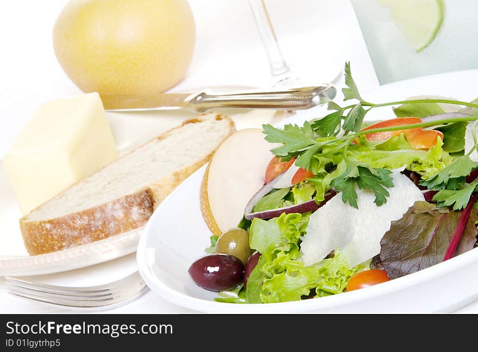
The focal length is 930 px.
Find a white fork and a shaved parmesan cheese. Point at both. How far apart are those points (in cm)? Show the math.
White fork: at (81, 294), depth ≈ 47.0 cm
Shaved parmesan cheese: at (357, 223), depth ≈ 41.2 cm
Difference in the image plane ≈ 13.8 cm
Depth difference = 47.0 − 41.2 = 5.8 cm
Straight-line distance = √(difference in the image plane² + depth difference²) = √(13.8² + 5.8²) = 15.0 cm
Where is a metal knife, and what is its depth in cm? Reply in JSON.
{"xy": [223, 99], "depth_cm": 68.5}
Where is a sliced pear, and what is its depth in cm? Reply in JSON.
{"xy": [234, 178], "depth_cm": 49.8}
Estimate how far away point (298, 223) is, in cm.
42.7
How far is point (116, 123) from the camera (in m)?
0.748
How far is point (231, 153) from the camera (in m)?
0.512
